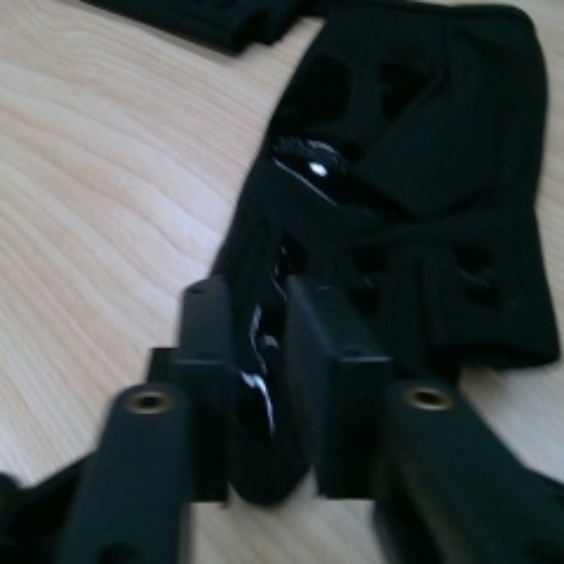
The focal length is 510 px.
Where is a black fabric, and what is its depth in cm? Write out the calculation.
Position in the image: (388, 198)
Edge pixels: (218, 255), (540, 240)
Size in pixels = √((540 − 218)² + (255 − 240)²) = 322 px
True size ≈ 10.0 cm
Depth = focal length × true size ÷ size in pixels = 510 × 10.0 ÷ 322 = 15.8 cm
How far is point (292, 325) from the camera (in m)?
0.096
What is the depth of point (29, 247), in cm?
18.7
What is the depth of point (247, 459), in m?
0.127
